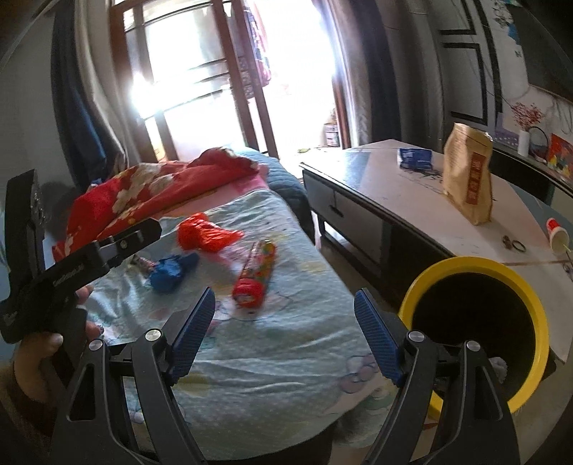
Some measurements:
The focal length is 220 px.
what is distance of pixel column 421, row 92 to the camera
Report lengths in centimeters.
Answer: Roughly 137.3 cm.
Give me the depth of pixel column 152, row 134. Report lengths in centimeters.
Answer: Roughly 134.0 cm.
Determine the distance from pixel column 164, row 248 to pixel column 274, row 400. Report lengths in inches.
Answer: Roughly 13.0 in.
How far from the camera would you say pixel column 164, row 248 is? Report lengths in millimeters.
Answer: Roughly 367 mm.
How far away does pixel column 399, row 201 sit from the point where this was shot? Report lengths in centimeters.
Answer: Roughly 60.9 cm.
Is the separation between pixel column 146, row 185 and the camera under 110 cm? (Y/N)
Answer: Y.
